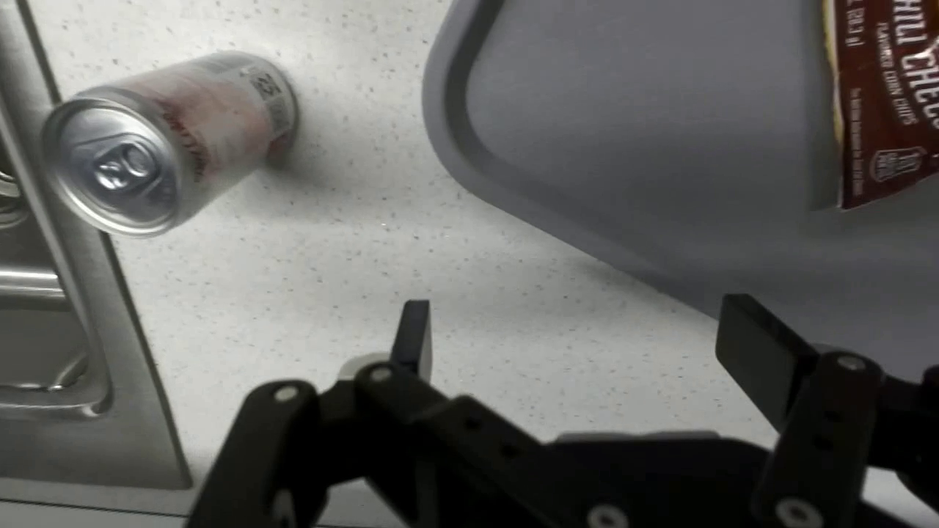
Depth comparison between the tray and the grey can: which is farther? Reply in plain English.
Of the tray and the grey can, the one sitting further away is the tray.
Quick check: width of the grey can? [cm] Round it. Reply in plain English.
A grasp on the grey can requires a jaw opening of about 6cm.
Along whichever side is longest, how long is the grey can? [cm] Round it. Reply in plain English.
The actual length of the grey can is close to 11cm.
What's the 3D distance the grey can at x=183, y=138 to the tray at x=623, y=109? [cm] Round it. Reply in plain English.
Measured point to point, the grey can and the tray are 20cm apart.
